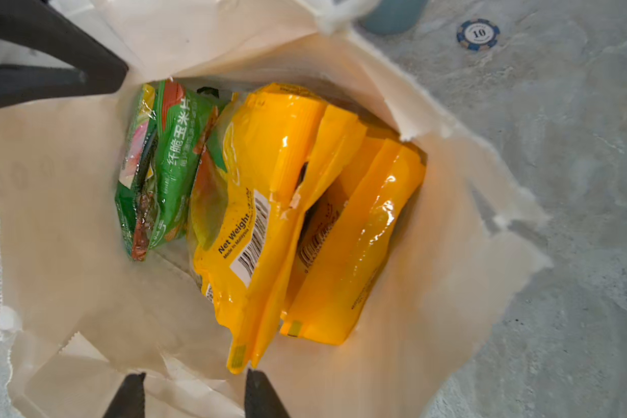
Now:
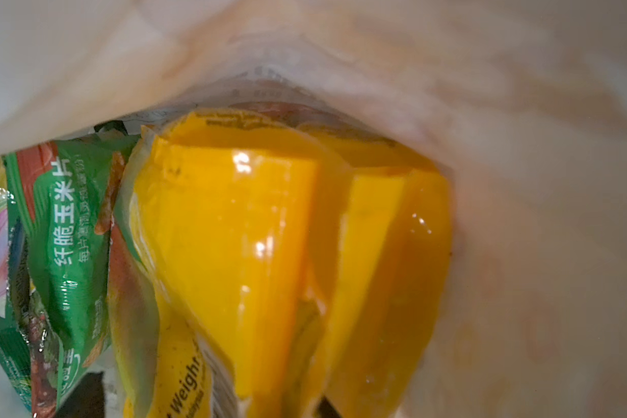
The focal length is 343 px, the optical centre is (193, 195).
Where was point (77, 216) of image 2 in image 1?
[186, 136]
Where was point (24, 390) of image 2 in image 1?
[128, 240]
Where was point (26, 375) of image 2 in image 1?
[132, 230]
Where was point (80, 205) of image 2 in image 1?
[189, 130]
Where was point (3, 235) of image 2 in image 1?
[142, 137]
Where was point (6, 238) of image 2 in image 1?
[143, 139]
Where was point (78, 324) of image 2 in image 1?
[170, 206]
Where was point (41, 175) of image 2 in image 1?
[173, 105]
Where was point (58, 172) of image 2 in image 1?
[183, 105]
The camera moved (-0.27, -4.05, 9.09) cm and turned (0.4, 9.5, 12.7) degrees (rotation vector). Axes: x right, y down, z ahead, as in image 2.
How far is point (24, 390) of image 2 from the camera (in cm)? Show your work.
Match in image 1: (128, 240)
Lens distortion: small, but non-square pixels can throw off triangulation
Depth ~ 17.3 cm
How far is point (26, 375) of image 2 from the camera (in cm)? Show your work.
Match in image 1: (132, 230)
Lens distortion: small, but non-square pixels can throw off triangulation
Depth ~ 17.3 cm
